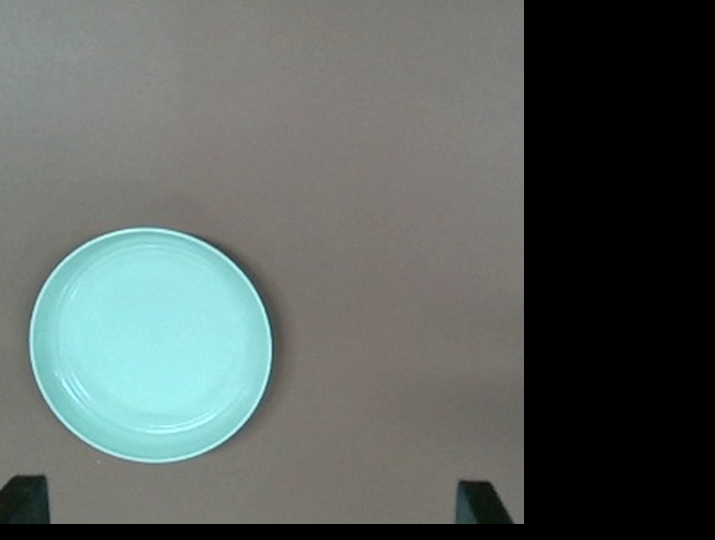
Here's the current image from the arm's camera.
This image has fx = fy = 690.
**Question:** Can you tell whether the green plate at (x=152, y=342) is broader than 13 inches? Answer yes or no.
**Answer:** No

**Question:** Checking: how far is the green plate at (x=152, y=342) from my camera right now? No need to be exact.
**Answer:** 23 inches

